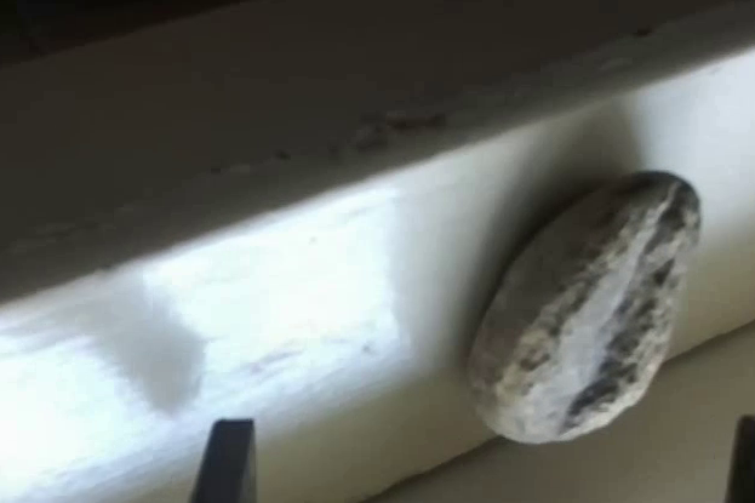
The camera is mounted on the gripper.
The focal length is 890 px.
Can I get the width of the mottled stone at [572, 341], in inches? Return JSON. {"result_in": 1.3}
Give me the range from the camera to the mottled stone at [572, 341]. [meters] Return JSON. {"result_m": 0.159}
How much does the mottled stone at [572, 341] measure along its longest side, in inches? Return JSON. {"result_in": 2.2}
